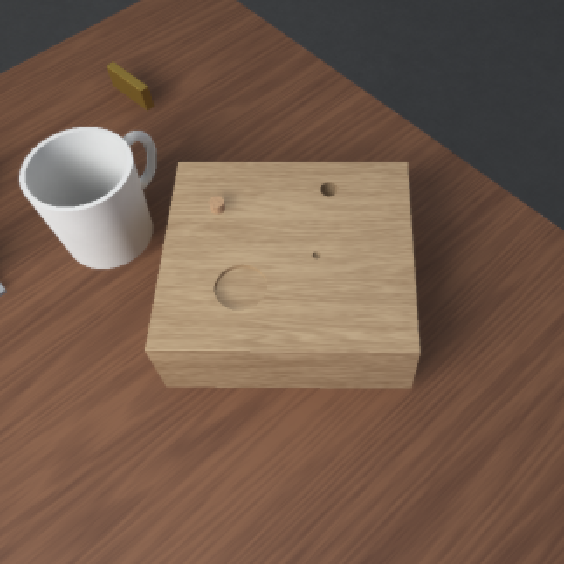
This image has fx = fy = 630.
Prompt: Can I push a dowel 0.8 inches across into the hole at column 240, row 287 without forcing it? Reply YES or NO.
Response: YES

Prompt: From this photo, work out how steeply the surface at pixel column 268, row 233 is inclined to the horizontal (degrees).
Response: 0 deg

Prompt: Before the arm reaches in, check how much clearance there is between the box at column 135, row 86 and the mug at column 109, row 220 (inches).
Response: 4.3 inches

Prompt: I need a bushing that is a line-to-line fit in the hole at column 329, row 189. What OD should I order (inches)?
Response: 0.6 inches

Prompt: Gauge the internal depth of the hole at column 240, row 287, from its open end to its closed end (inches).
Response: 0.2 inches

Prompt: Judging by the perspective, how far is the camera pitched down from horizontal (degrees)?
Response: 58 deg

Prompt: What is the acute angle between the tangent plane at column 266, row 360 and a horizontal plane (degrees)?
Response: 89 deg

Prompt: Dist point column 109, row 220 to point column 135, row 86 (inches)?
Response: 8.7 inches

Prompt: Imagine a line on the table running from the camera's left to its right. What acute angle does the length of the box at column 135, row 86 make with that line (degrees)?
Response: 44 deg

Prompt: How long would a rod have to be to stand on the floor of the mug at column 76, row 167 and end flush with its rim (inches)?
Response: 3.7 inches

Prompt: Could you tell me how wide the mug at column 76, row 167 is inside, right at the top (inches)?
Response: 3.4 inches

